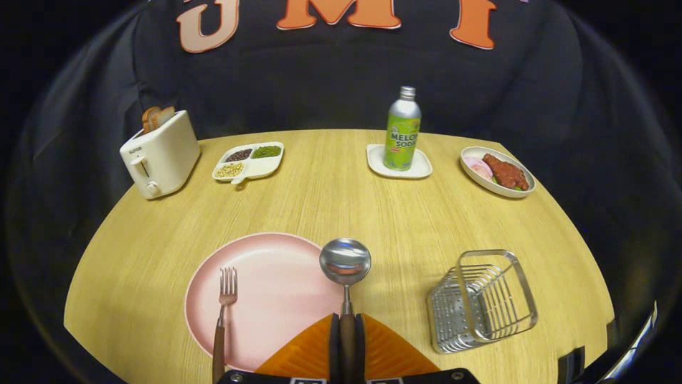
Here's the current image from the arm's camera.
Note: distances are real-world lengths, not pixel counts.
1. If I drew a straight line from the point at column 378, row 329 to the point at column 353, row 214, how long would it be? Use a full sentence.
Taking depth into account, the point at column 378, row 329 and the point at column 353, row 214 are 27.2 centimeters apart.
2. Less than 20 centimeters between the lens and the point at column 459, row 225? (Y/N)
N
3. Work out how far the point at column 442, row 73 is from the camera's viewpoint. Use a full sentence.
The range from the camera to the point at column 442, row 73 is 57.8 centimeters.
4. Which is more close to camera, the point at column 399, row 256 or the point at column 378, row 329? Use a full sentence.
Of the point at column 399, row 256 and the point at column 378, row 329, the lower depth value goes to the point at column 378, row 329.
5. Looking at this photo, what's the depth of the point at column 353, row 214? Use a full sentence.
In this image, the depth of the point at column 353, row 214 is roughly 37.3 centimeters.
